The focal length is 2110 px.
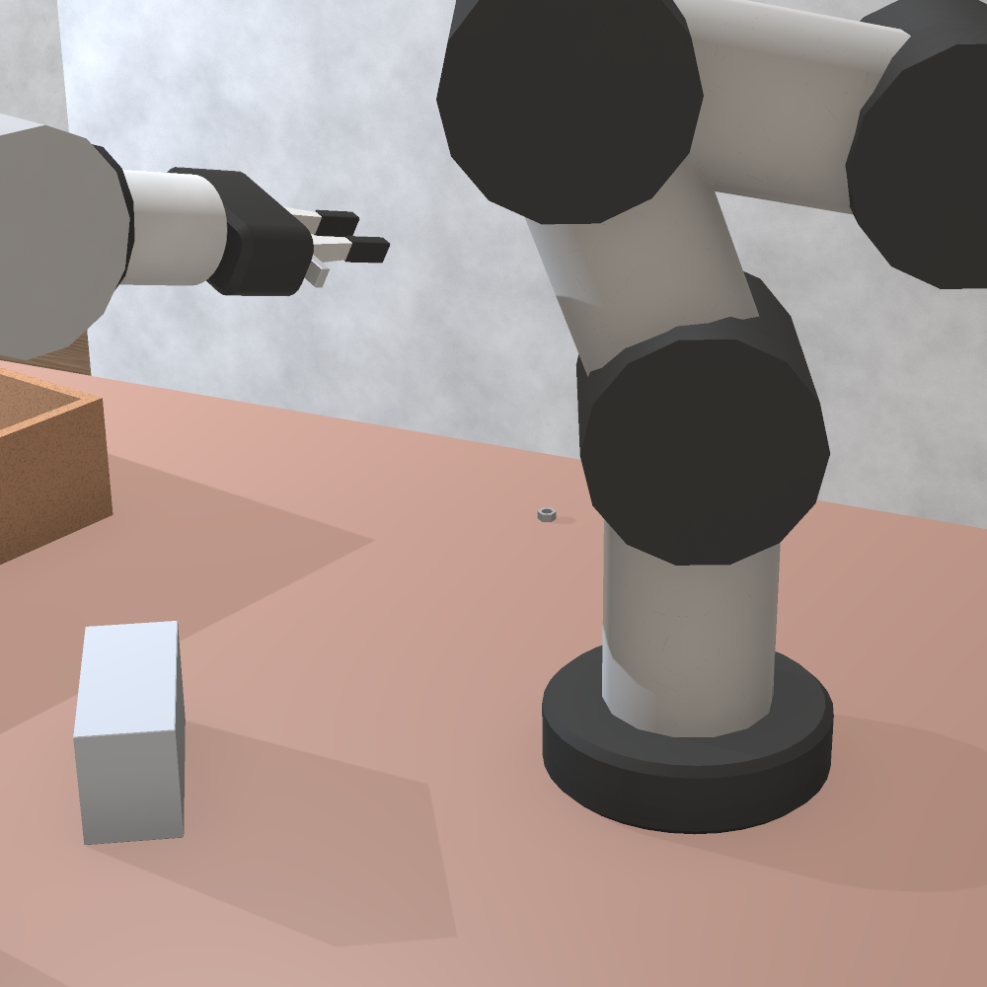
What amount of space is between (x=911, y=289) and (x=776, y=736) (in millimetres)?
693

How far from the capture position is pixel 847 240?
1.569 m

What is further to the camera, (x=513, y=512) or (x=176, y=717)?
(x=513, y=512)

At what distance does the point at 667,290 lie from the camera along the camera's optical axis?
0.864 meters

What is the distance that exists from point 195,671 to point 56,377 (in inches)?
18.34

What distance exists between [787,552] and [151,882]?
1.493ft

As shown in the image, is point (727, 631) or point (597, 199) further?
point (727, 631)

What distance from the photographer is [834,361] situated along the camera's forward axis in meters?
1.609

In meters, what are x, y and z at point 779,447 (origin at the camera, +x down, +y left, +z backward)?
(-0.019, -0.118, -0.871)

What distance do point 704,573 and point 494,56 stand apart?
24.5cm

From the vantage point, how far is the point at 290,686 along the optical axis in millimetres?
1066

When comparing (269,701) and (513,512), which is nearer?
(269,701)

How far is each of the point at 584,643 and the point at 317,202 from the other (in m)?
0.754

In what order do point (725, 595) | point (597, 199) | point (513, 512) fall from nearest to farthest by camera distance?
point (597, 199), point (725, 595), point (513, 512)

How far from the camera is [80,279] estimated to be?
38.57 inches

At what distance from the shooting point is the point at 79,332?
987 mm

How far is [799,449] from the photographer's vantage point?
0.871 m

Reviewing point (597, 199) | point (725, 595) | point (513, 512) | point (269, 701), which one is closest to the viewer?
point (597, 199)

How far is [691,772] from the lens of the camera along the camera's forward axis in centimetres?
92.2

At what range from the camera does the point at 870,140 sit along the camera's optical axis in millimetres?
847

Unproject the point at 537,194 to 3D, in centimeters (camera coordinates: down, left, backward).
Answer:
(-11.7, -1.7, -83.1)

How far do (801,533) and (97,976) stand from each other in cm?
54.0

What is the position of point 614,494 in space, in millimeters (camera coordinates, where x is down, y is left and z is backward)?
(1, -50, -881)
